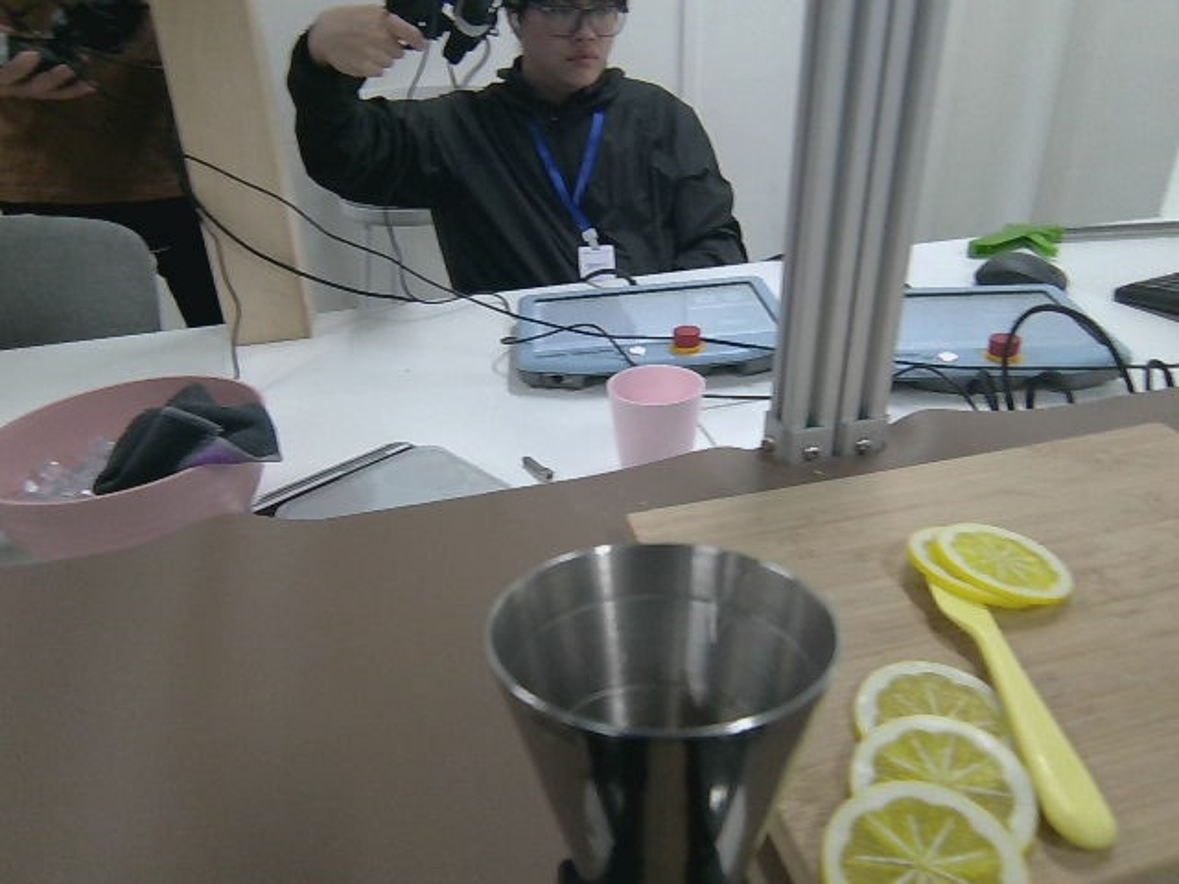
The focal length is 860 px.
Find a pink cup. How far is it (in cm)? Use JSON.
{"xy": [654, 409], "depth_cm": 64.3}
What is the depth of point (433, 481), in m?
0.649
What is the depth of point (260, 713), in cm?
35.4
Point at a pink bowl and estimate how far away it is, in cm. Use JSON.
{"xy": [157, 518], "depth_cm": 55.1}
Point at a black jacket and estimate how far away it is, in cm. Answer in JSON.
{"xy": [535, 166], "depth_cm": 135.1}
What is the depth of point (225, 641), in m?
0.395
